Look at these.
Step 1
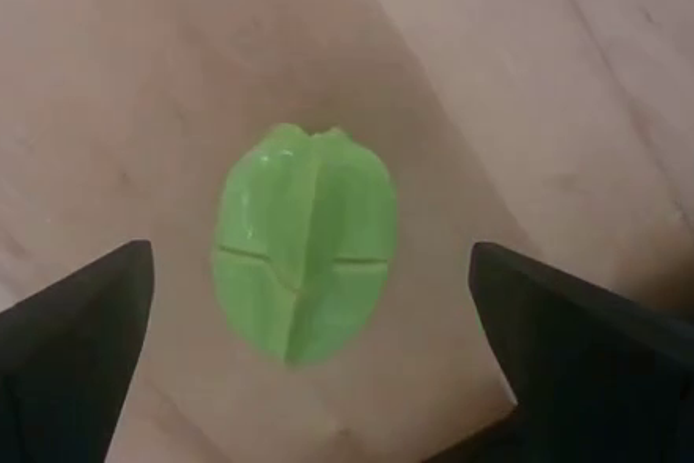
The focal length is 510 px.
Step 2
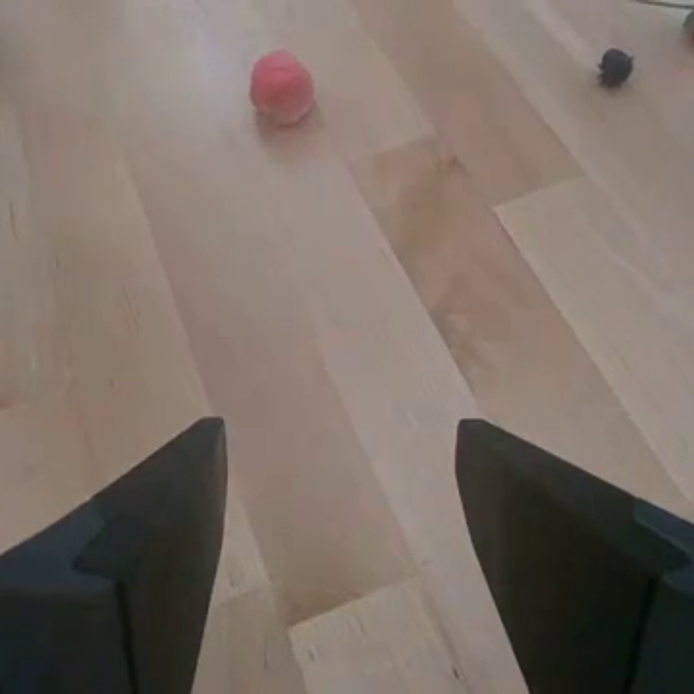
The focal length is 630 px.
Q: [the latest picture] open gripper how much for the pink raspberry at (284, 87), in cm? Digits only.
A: 2.9
